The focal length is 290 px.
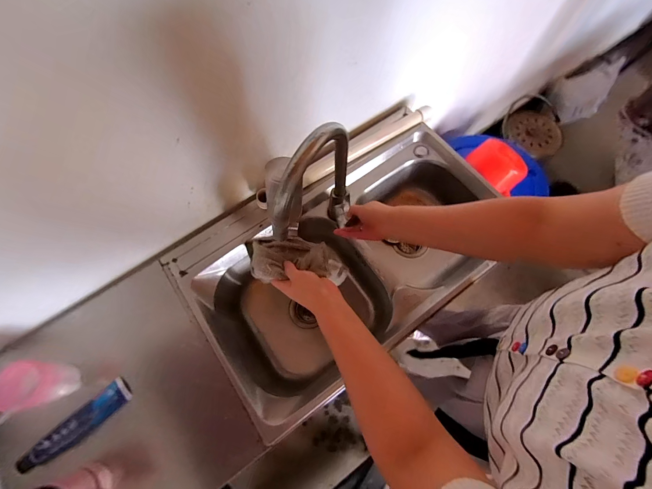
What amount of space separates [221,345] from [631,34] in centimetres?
265.4

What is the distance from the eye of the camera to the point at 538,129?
1450mm

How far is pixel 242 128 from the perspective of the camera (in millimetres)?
687

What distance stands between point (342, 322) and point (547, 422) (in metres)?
0.245

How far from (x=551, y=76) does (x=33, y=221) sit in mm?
2347

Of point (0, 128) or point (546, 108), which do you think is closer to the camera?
point (0, 128)

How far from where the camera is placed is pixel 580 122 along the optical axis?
1.659 metres

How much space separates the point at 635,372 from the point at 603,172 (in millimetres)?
2277

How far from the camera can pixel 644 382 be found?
0.599 feet

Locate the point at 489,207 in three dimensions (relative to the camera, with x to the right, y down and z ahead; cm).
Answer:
(23.4, -5.2, 41.0)

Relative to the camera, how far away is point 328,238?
32.39 inches

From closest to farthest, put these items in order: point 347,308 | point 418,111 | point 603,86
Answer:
point 347,308 → point 418,111 → point 603,86

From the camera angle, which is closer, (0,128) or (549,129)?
(0,128)

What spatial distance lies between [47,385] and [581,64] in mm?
2662

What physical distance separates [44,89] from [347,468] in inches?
58.91

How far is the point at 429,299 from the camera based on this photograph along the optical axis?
2.055 feet

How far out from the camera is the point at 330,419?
3.773ft

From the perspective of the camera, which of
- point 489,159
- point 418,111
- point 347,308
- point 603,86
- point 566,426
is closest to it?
point 566,426

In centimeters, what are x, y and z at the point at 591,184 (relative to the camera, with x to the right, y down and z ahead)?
(169.9, -38.2, 183.0)

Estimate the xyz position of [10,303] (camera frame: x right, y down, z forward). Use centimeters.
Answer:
(-65.5, 12.3, 59.3)

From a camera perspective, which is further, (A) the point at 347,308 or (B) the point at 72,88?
(B) the point at 72,88

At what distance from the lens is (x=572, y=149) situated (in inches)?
69.32

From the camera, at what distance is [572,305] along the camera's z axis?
0.266 metres
